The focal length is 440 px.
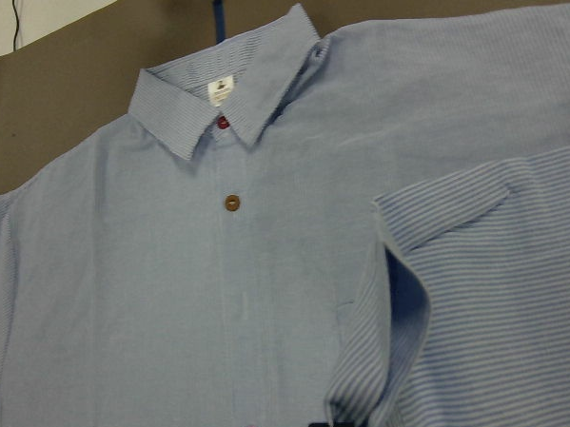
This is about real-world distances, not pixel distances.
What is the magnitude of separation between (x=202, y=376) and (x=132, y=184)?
0.604 ft

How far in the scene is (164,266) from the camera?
0.363m

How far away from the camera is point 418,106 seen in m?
0.300

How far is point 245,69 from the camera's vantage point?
373mm

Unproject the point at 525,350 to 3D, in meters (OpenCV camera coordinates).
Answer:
(0.130, 0.074, 0.236)

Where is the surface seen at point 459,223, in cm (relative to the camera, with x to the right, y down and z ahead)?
(10.4, 0.6, 26.1)

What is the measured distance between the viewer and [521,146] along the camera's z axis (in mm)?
265

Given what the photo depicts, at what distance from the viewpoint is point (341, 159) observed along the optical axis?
31.6 cm

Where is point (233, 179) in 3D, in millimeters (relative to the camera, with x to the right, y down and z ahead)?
(-41, -28, 354)

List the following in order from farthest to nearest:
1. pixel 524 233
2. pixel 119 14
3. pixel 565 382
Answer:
pixel 119 14
pixel 524 233
pixel 565 382

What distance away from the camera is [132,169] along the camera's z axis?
405 millimetres

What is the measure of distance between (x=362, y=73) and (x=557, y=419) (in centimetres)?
25.0

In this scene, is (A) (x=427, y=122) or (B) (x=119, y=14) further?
(B) (x=119, y=14)

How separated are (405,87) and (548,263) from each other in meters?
0.148

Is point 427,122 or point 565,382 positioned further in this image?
point 427,122

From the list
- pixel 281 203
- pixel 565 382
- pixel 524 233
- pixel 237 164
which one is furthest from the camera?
pixel 237 164

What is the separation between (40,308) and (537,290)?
414 mm

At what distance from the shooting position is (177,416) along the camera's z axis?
0.322 m

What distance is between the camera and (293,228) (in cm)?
32.1

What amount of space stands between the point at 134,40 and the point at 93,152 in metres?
0.122

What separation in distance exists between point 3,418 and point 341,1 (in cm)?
47.4

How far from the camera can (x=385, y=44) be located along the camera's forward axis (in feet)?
1.064

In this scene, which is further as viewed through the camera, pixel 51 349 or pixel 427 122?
pixel 51 349
